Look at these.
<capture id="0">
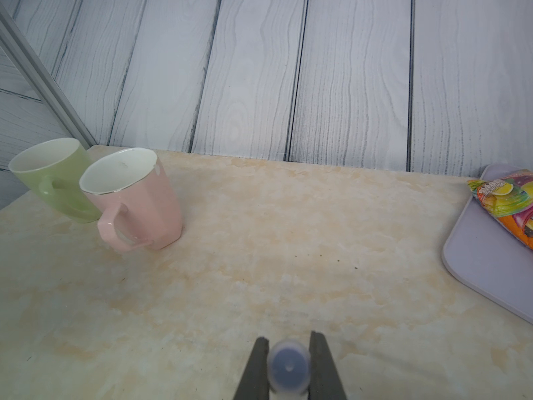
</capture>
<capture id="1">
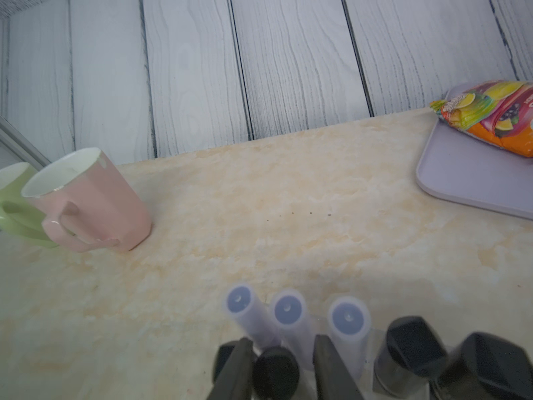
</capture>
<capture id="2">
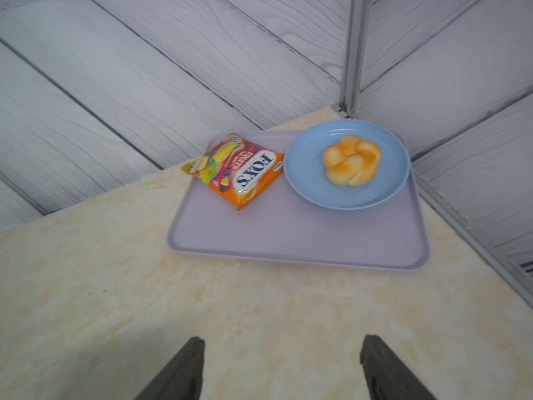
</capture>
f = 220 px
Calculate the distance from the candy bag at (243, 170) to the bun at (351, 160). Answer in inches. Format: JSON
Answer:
{"value_in": 6.6}
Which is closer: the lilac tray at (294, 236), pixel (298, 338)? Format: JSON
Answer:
{"value": "pixel (298, 338)"}
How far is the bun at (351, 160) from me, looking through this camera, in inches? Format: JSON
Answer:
{"value_in": 12.9}
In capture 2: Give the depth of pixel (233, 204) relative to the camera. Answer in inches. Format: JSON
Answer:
{"value_in": 14.7}
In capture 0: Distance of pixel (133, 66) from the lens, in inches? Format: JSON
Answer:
{"value_in": 17.5}
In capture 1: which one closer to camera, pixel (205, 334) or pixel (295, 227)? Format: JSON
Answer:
{"value": "pixel (205, 334)"}
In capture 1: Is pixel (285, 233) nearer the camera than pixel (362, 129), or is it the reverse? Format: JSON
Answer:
{"value": "pixel (285, 233)"}
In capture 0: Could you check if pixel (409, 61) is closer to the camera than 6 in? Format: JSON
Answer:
{"value": false}
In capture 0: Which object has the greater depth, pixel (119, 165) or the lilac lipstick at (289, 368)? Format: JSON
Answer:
{"value": "pixel (119, 165)"}
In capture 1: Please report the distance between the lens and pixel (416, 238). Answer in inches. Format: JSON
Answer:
{"value_in": 8.1}
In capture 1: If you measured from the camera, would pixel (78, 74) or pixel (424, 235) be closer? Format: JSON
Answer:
{"value": "pixel (424, 235)"}
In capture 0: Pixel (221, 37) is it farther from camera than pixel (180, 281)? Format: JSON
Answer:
{"value": true}
